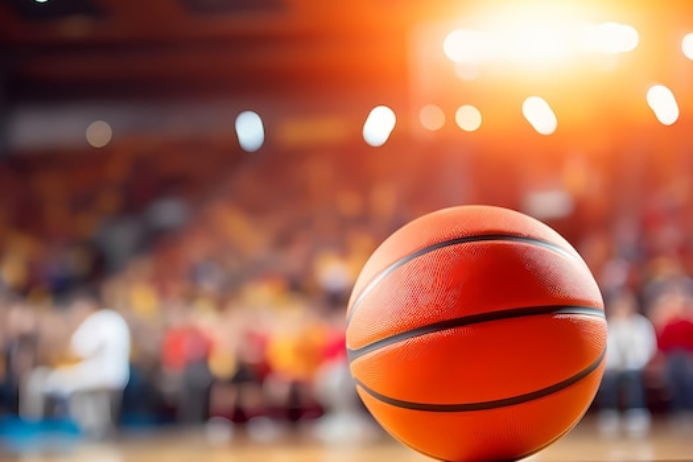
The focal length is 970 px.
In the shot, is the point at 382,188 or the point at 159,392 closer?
the point at 159,392

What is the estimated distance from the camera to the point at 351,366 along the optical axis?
6.77 feet

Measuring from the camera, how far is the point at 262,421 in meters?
7.92

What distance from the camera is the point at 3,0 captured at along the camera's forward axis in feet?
34.3

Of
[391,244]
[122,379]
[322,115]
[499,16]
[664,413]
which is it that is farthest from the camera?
[322,115]

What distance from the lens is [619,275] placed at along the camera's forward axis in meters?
8.53

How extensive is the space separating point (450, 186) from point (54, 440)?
5.99 m

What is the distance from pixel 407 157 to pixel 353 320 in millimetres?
9691

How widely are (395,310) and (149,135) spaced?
37.8 ft

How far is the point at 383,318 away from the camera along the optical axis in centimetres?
193

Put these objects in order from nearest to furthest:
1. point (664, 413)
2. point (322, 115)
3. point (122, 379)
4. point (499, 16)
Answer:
point (122, 379)
point (664, 413)
point (499, 16)
point (322, 115)

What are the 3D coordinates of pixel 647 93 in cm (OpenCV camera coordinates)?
(341, -156, 1106)

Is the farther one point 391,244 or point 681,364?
point 681,364

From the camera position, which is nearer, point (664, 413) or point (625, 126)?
point (664, 413)

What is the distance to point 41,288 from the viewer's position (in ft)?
30.8

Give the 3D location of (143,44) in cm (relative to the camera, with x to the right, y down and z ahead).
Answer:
(-251, -230, 1193)

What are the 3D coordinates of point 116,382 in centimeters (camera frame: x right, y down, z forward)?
(-145, 95, 608)

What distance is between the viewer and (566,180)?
35.1 feet

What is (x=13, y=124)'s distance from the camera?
1310 centimetres

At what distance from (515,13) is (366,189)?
99.9 inches

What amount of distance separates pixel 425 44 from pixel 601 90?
81.6 inches

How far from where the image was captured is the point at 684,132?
11.0 meters

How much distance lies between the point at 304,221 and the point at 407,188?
1.24 m
